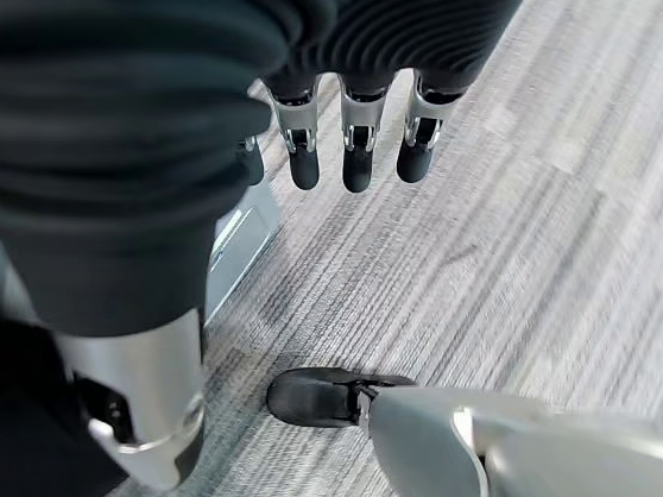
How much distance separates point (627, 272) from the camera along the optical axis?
1.676 feet

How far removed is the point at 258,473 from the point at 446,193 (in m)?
0.42

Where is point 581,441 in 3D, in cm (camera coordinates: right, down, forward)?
(5.7, 4.4, 8.4)

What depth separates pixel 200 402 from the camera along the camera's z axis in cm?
9.9

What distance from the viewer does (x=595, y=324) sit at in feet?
1.61

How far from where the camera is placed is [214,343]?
44.7 centimetres

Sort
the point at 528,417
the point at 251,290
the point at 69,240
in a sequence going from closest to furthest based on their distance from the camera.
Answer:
the point at 69,240
the point at 528,417
the point at 251,290

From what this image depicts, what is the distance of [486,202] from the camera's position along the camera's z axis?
0.52 meters

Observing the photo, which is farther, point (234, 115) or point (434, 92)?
point (434, 92)

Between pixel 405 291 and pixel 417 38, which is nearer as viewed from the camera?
pixel 417 38

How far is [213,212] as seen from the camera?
65mm

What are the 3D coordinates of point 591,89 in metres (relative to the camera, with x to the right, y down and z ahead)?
(0.374, -0.228, 0.565)

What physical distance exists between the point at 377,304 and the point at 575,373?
0.27 m

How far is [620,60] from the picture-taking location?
0.58 meters

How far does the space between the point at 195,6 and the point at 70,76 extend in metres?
0.02

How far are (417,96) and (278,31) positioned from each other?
0.09 meters

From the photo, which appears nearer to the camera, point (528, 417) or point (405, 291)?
point (528, 417)

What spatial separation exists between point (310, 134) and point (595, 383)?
0.51 metres

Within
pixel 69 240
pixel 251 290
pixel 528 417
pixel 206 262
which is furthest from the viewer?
pixel 251 290

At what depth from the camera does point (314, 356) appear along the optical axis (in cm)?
45.4

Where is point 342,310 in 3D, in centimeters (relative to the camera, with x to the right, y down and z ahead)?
(1.4, 7.9, 47.0)

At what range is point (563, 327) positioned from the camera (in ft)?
1.60
